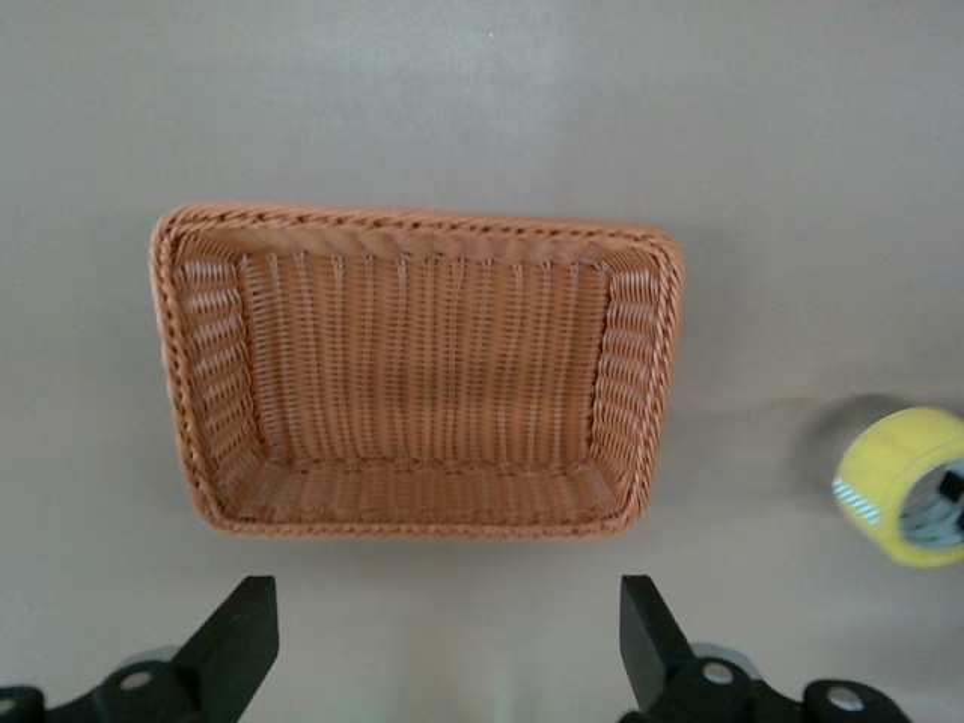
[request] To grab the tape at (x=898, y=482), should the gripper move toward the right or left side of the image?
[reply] right
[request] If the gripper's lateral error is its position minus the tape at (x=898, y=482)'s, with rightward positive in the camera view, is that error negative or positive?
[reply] negative
